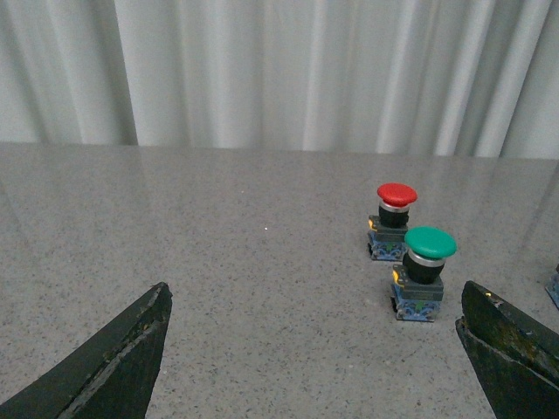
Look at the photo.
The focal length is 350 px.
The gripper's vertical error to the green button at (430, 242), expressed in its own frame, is 7.9 centimeters down.
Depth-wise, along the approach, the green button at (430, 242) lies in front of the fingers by 13.7 centimeters.
